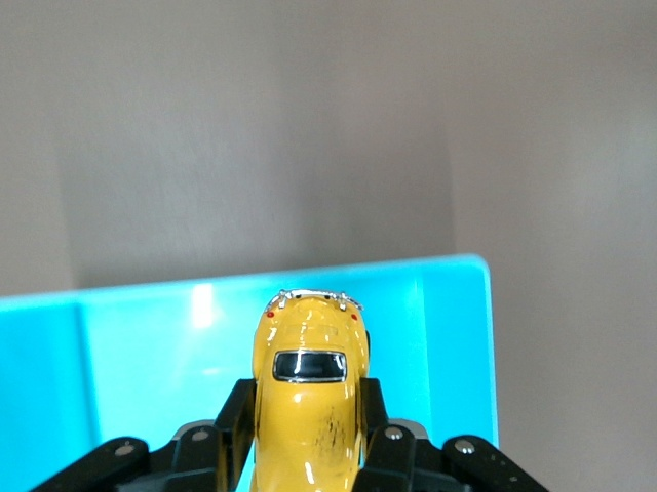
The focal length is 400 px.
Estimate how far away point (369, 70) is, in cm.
35.5
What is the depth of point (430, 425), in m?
0.370
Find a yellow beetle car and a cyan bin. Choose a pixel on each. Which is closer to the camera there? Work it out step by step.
Yellow beetle car: at (311, 343), depth ≈ 14.4 cm
Cyan bin: at (140, 361), depth ≈ 33.2 cm
Comparison: 14.4 < 33.2
Closer: yellow beetle car
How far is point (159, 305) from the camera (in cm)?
33.3
